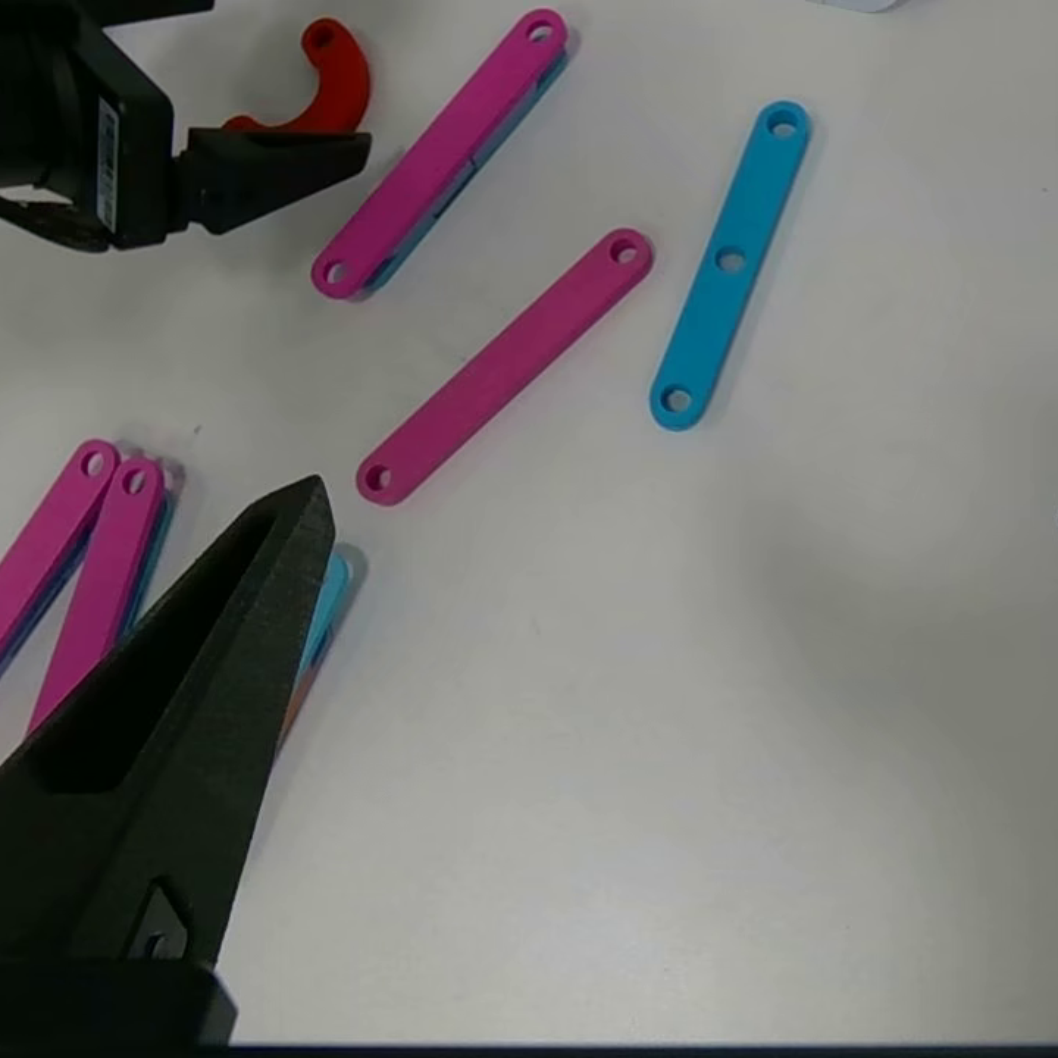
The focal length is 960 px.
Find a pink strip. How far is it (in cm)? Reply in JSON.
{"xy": [588, 291], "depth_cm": 32.0}
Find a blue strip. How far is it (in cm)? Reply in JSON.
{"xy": [783, 127], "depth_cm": 32.4}
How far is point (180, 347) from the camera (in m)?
0.360
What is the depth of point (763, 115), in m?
0.319
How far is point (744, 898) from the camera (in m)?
0.274
